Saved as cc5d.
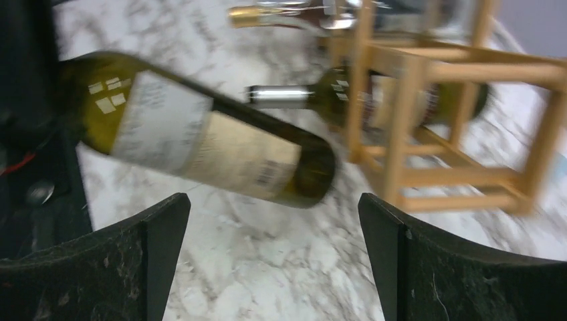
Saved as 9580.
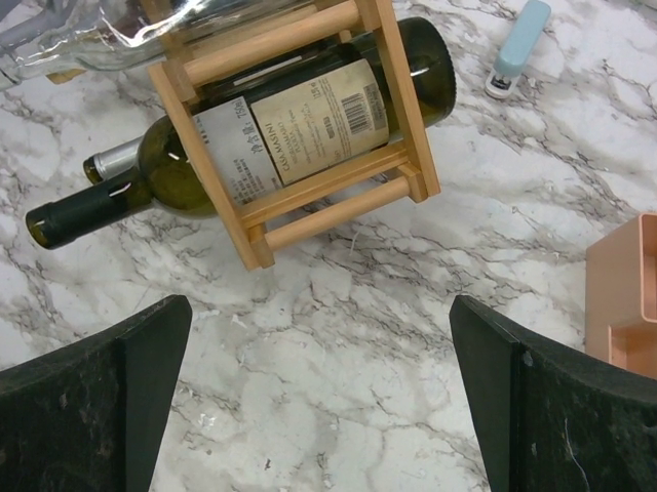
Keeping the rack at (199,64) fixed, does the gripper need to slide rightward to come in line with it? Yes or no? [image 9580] No
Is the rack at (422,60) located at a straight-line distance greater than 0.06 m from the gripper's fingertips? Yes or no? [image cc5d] Yes
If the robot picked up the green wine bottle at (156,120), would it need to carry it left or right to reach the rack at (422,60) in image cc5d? Right
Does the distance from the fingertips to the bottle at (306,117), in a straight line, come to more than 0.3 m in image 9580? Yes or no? No
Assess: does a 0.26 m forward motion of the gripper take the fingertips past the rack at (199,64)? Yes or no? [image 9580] Yes
